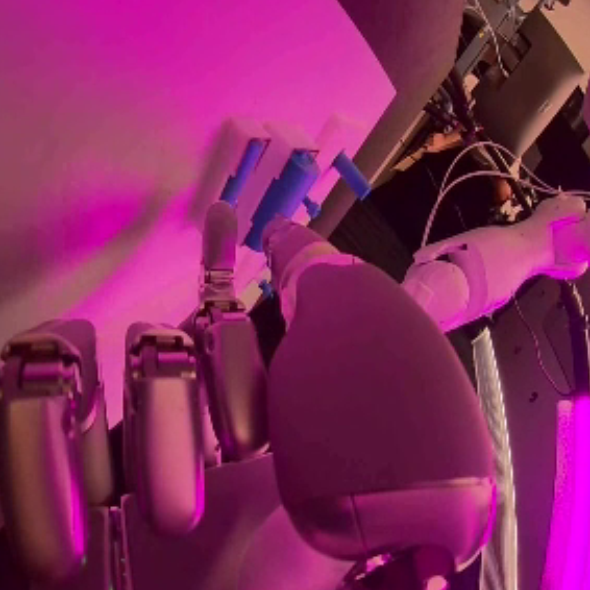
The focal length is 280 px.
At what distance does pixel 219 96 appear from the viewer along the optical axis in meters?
0.099

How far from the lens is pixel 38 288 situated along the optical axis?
7.8 cm

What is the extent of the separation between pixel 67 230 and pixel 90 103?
4.0cm

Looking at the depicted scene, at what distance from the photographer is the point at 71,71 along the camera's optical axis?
0.047 m

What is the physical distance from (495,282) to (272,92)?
421 millimetres

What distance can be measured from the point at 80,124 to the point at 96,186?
0.89 inches

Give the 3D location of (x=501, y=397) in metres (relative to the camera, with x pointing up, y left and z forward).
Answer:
(-0.739, -1.918, 2.161)

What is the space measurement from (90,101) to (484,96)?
5.183 ft

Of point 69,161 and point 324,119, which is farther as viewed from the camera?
point 324,119

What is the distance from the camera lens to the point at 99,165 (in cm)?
7.3

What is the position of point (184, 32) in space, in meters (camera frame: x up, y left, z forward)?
(0.065, 0.032, 0.067)

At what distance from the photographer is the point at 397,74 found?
26.7cm

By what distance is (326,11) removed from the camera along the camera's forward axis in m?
0.109

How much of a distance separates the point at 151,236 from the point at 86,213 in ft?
0.143

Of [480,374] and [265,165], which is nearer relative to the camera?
[265,165]

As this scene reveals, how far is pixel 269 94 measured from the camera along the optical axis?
0.408 feet

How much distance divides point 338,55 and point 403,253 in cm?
256.8

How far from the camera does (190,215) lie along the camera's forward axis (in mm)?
142

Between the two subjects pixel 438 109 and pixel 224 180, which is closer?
pixel 224 180

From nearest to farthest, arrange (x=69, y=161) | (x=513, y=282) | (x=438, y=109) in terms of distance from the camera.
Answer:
(x=69, y=161) < (x=513, y=282) < (x=438, y=109)

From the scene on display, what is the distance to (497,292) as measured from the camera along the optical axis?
0.387 metres

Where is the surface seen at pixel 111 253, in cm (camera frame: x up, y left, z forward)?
(1.5, 8.0, 10.5)

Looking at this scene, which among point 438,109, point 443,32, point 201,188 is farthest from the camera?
point 438,109
